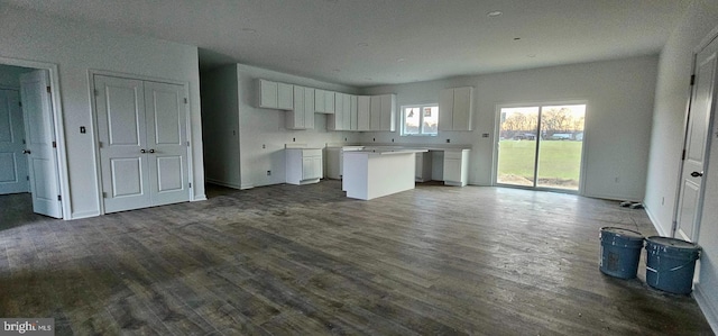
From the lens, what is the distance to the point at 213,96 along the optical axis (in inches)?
291

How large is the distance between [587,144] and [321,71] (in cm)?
585

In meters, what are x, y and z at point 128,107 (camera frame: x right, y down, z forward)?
(-3.51, -0.92, 4.80)

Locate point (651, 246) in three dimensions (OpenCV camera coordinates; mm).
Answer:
(2307, 620, 2488)

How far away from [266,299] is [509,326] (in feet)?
5.43

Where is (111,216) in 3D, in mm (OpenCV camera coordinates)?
(-3593, 701, 4578)

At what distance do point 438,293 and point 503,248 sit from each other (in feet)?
4.43

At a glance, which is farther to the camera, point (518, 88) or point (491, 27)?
point (518, 88)

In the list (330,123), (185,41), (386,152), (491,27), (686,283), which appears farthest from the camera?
(330,123)

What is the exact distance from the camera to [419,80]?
842 centimetres

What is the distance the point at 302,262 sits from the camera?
299 centimetres

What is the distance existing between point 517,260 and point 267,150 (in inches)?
230

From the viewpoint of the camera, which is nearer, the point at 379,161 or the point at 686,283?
the point at 686,283

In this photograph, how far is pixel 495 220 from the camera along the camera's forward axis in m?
4.48

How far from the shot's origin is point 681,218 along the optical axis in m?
3.06

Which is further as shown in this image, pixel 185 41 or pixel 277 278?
pixel 185 41

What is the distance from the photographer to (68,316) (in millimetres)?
2064

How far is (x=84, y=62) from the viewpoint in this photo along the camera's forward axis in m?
4.35

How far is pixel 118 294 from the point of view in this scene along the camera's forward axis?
7.70 feet

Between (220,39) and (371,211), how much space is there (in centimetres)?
361

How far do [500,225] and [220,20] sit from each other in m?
4.60

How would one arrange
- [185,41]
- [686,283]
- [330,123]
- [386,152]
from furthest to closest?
1. [330,123]
2. [386,152]
3. [185,41]
4. [686,283]

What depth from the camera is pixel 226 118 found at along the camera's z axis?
712 centimetres
